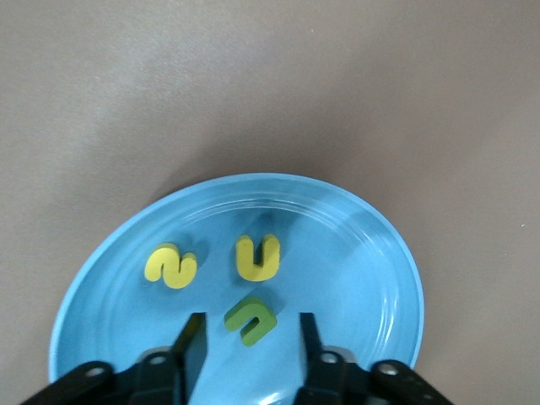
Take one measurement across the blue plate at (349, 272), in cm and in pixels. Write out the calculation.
True size ≈ 18.2 cm
Opposite edges: (69, 289), (421, 289)
Apparent size = 421 − 69 = 352 px
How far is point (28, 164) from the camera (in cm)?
15.0
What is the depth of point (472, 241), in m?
0.221
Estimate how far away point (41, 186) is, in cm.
15.3
